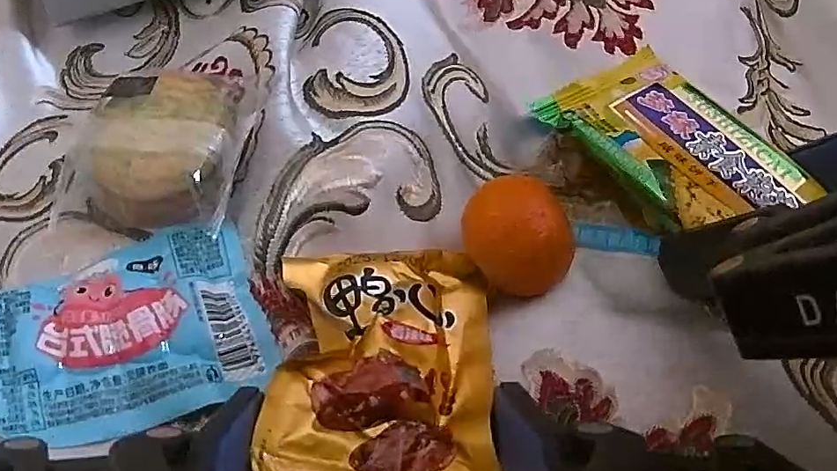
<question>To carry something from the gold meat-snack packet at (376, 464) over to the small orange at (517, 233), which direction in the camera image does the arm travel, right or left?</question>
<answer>right</answer>
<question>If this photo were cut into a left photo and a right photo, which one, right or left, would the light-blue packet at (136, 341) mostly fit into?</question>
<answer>left</answer>
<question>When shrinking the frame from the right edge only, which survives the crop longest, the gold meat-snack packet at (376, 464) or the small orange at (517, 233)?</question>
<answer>the gold meat-snack packet</answer>
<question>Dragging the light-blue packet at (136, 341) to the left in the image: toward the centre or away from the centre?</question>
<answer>away from the centre</answer>
